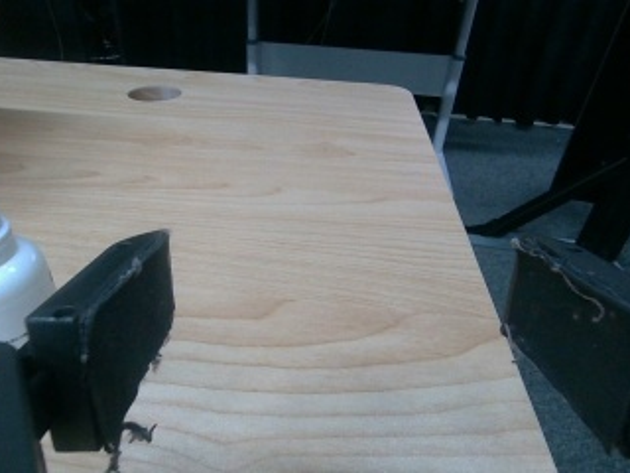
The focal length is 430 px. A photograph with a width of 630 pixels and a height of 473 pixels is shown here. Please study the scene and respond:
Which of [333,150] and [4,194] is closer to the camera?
[4,194]

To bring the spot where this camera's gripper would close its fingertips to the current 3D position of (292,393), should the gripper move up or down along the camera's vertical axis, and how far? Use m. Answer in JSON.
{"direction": "down", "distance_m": 0.049}

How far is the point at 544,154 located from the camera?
6.276 ft

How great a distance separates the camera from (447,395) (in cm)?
15.5

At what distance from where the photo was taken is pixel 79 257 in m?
0.200

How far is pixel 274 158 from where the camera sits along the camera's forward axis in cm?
30.3

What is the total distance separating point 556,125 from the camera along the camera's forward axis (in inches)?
81.90

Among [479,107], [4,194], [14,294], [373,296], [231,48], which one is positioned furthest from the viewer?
[479,107]

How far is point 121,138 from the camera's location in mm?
312

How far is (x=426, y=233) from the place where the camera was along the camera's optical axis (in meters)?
0.239

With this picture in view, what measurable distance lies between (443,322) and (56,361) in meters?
0.156

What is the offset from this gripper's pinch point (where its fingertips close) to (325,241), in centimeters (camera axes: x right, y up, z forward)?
(0.2, 0.4, 11.4)

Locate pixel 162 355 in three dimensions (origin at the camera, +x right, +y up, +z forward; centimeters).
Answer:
(-5.7, -4.4, 15.7)

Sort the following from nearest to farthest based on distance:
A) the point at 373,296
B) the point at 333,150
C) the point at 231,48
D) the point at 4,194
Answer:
the point at 373,296 → the point at 4,194 → the point at 333,150 → the point at 231,48

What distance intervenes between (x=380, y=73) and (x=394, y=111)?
1146mm

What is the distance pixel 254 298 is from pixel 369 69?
1.402 meters

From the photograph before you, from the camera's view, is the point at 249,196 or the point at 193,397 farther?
the point at 249,196

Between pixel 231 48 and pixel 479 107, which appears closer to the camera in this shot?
pixel 231 48

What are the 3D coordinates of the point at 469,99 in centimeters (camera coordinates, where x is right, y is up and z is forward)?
(68.2, 60.7, 192.1)

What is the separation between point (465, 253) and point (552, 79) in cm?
203.7

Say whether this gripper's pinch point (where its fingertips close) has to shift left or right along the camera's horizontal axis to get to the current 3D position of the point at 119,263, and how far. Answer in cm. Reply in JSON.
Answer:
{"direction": "left", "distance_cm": 4.0}

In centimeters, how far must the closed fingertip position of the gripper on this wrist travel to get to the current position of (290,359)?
6.5

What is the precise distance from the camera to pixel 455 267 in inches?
8.55

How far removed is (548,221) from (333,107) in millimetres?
1305

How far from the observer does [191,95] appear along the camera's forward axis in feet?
1.313

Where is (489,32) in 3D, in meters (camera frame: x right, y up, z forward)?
(0.706, 0.829, 1.760)
